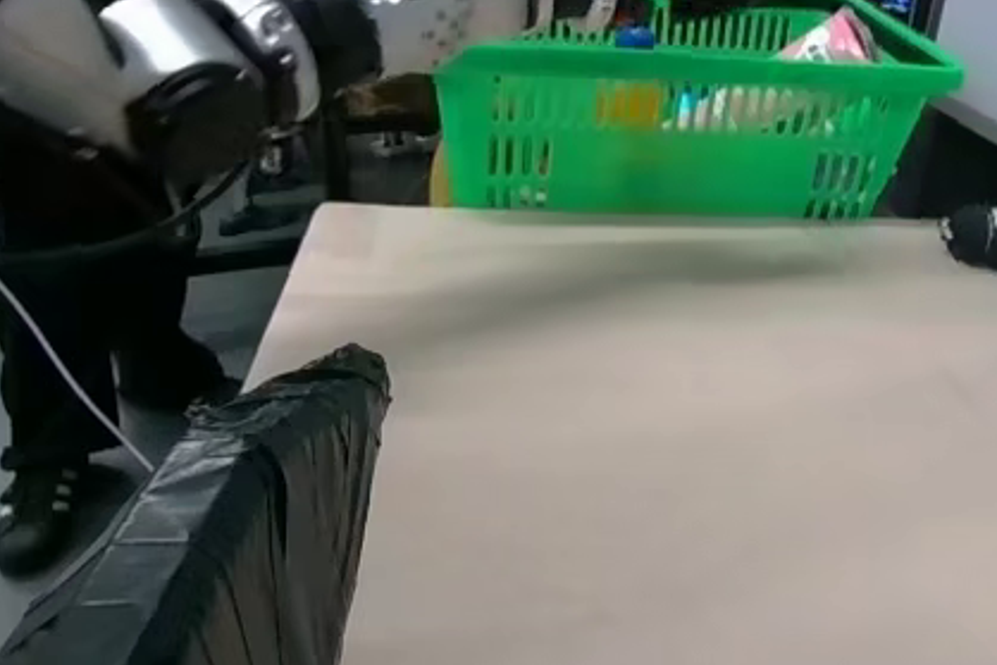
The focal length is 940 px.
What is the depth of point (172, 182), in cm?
39.2
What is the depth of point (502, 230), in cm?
62.4
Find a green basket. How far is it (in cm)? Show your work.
Pixel: (564, 122)
Edge pixels: (437, 91), (923, 104)
Size in the image = √((923 - 437)² + (104 - 91)²) = 486 px
True size ≈ 33.1 cm
Depth = focal length × true size / size in the image = 940 × 33.1 / 486 = 64.0 cm
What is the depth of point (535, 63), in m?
0.56
